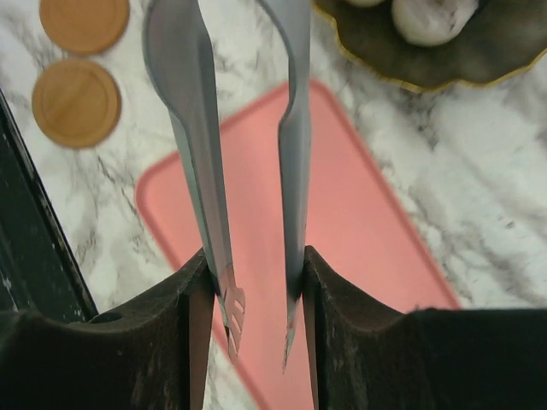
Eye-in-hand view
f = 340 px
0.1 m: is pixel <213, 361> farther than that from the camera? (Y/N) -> Y
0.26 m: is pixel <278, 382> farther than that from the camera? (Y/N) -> Y
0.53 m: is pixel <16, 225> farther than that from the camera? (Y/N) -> N
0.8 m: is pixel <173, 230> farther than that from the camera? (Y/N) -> N
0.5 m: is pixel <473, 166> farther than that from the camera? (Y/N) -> N
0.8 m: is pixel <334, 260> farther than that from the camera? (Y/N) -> N
